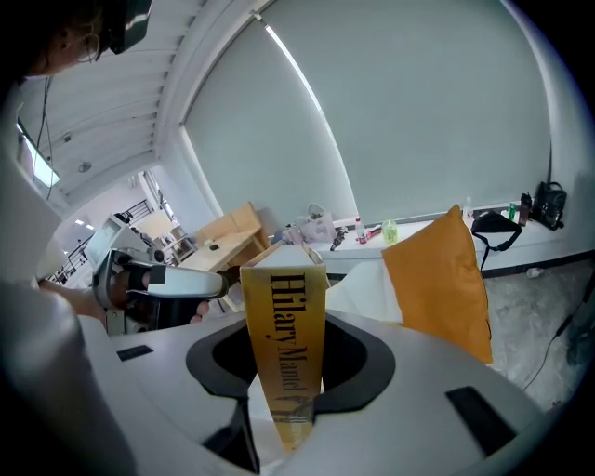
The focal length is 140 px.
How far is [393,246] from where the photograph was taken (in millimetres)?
558

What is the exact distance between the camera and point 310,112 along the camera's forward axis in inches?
33.23

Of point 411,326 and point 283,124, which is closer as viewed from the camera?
point 411,326

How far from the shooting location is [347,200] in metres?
1.13

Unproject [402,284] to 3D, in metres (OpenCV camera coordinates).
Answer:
(0.445, 0.189, 0.483)

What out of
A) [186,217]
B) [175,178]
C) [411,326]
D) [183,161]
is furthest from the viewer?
[186,217]

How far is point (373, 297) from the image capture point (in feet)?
2.15

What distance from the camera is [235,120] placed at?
1.08 meters

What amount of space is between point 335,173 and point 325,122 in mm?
392

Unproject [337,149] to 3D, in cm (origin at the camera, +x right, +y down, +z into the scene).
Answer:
(30.6, -63.1, 88.4)

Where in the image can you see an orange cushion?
[442,279]

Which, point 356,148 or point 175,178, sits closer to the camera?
point 356,148

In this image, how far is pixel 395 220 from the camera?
915mm

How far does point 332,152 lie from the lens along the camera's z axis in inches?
37.91

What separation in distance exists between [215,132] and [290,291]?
1881mm

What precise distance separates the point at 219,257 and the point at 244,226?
502 millimetres

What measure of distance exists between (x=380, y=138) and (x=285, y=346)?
1073mm

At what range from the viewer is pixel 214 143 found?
1306mm
